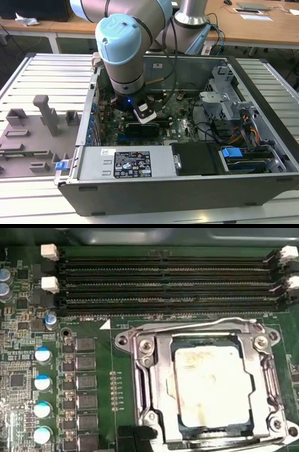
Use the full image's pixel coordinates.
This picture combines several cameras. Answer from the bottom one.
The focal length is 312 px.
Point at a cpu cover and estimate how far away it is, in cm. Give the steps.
Location: (140, 365)
Edges: (135, 395), (278, 382)
Apparent size = √((278 − 135)² + (395 − 382)²) = 144 px
Actual size ≈ 8.3 cm
Distance from the camera = focal length × actual size ÷ apparent size = 312 × 8.3 ÷ 144 = 18.0 cm
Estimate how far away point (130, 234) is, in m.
0.195
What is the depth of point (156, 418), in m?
0.167
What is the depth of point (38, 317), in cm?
17.9
